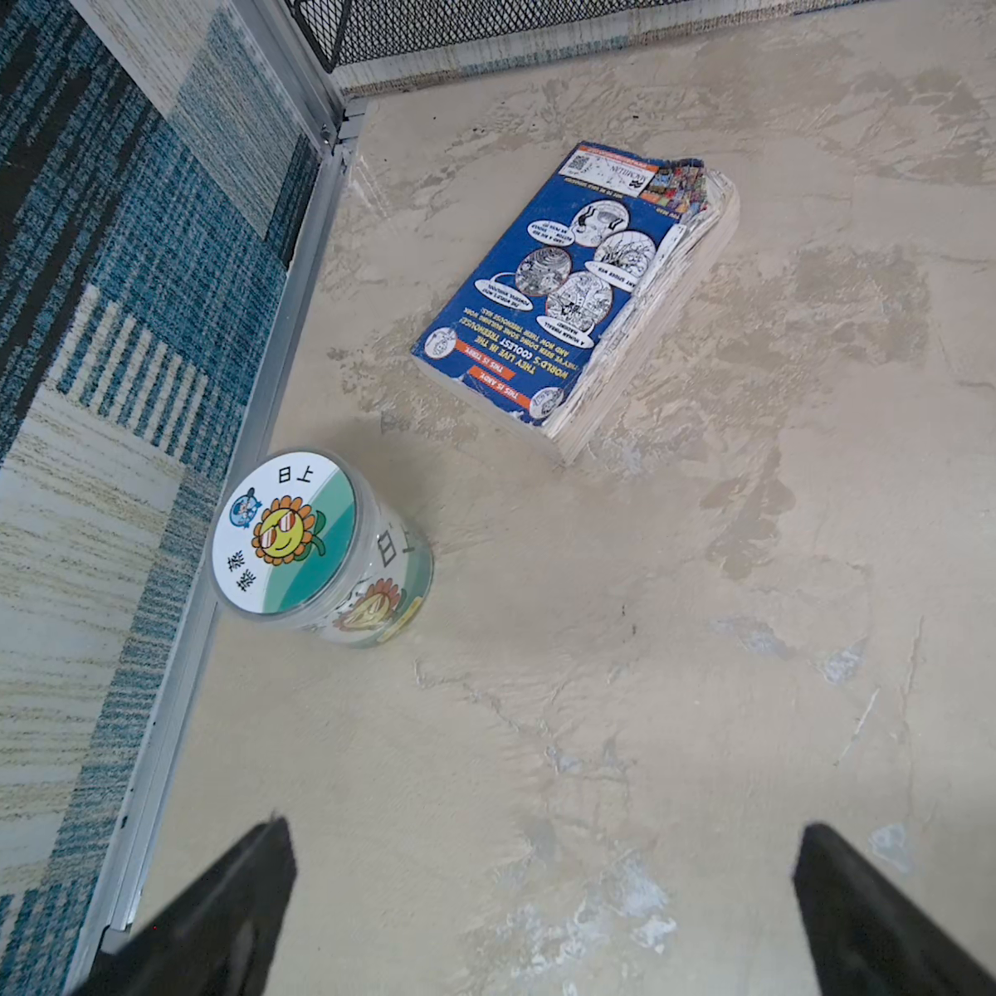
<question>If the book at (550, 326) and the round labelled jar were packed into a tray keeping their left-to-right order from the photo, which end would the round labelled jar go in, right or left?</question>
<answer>Left</answer>
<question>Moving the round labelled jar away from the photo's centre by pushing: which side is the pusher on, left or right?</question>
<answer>Right</answer>
